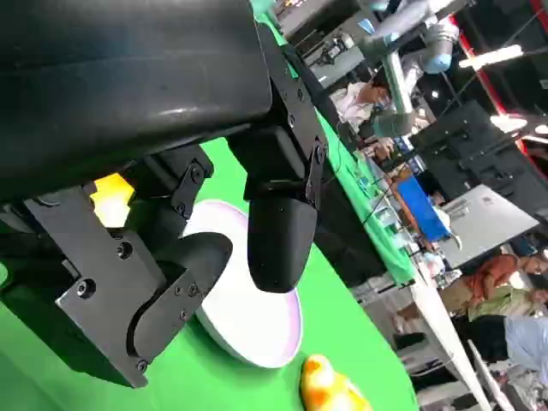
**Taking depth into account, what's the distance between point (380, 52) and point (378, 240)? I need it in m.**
About 0.89 meters

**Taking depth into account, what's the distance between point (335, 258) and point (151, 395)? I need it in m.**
About 1.02 meters

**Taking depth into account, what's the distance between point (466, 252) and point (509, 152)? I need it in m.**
About 1.35 meters

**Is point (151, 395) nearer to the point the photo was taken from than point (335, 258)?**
Yes

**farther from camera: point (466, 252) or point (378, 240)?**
Point (466, 252)

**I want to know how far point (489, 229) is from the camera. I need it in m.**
About 1.48 meters

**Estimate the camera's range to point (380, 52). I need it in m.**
About 1.50 meters

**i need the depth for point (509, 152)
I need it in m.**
About 2.36 meters

